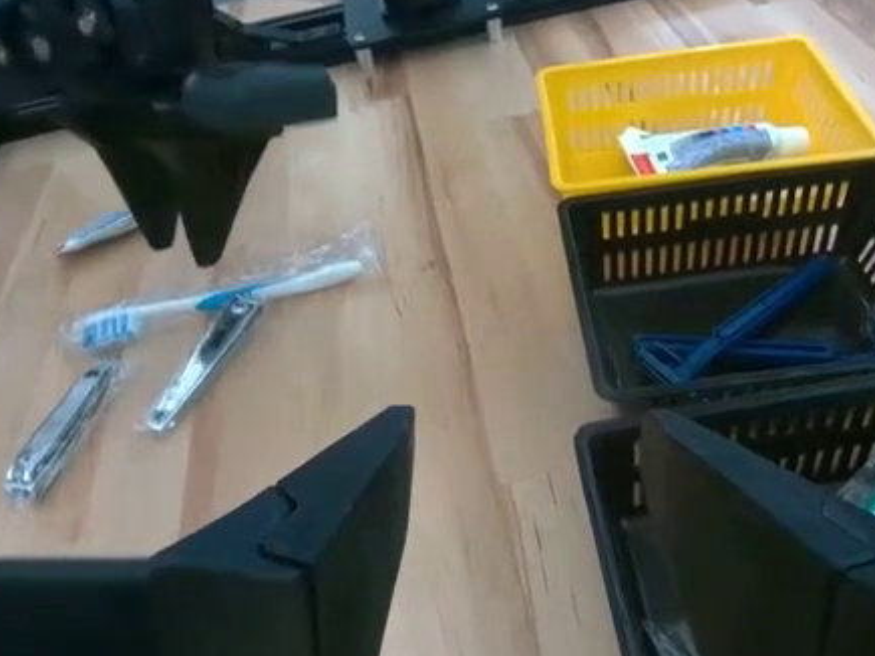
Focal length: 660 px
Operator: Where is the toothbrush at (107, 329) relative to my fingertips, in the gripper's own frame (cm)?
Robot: Move the gripper 21.2 centimetres left, 7.3 centimetres down and 23.2 centimetres forward.
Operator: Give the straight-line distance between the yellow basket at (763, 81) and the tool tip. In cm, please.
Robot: 34.5 centimetres away.
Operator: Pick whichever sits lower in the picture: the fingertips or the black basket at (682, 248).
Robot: In the picture, the fingertips appear lower than the black basket at (682, 248).
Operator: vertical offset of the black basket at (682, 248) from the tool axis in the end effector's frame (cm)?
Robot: You'd move 2.4 centimetres down.
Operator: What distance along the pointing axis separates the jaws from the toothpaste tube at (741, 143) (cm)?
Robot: Estimated 25.7 centimetres.
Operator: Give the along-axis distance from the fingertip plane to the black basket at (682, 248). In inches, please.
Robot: That'd be 8.5 inches.
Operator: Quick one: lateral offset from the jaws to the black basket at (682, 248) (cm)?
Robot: About 8.8 centimetres right, I think.
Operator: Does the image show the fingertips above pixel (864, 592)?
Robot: Yes.
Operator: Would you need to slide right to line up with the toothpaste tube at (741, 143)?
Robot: Yes.
